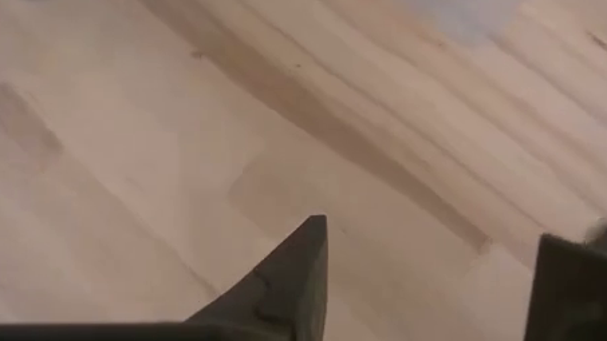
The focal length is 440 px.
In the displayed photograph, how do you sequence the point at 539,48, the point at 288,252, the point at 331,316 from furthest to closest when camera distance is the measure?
the point at 539,48, the point at 331,316, the point at 288,252

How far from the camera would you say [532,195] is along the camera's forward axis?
28.3cm

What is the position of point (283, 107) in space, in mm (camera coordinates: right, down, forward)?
(-14, -44, 305)

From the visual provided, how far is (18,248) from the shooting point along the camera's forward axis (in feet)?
0.96

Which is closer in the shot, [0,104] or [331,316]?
[331,316]

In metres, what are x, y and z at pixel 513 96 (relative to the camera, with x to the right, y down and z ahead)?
(0.149, -0.052, 0.299)

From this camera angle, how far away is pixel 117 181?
29.9 centimetres

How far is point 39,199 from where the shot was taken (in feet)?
0.98

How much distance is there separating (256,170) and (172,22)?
5.18 inches

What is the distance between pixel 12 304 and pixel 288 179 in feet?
0.63

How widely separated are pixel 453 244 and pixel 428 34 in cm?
15.2

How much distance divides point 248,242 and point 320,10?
177 millimetres

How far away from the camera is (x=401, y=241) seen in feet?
0.92

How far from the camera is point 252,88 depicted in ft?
1.01

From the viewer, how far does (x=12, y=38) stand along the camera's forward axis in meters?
0.33

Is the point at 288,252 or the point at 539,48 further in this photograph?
the point at 539,48

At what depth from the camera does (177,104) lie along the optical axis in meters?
0.31

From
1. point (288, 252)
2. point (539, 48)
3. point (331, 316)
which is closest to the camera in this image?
point (288, 252)

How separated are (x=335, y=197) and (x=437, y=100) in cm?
10.0

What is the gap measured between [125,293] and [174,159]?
9.1cm

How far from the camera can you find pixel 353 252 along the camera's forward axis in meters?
0.28

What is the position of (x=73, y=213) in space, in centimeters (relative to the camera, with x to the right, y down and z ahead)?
(-15.2, 2.8, 29.6)
